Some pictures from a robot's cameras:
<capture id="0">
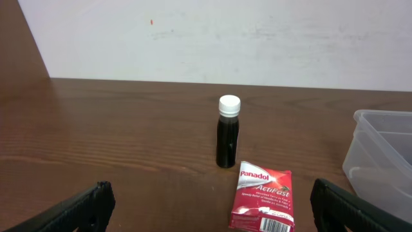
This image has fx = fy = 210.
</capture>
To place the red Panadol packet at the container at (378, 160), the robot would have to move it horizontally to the right in the image.
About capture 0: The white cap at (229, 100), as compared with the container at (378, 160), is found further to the left in the image.
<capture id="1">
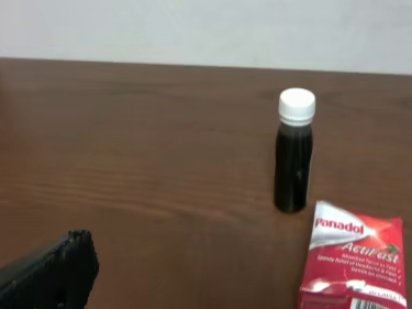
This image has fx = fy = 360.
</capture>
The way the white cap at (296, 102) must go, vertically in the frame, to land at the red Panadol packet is down.
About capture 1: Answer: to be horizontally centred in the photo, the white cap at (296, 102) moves left.
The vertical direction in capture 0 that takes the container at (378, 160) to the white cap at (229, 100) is up.
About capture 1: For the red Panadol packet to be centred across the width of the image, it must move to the left.
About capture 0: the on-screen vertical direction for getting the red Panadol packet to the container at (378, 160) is up
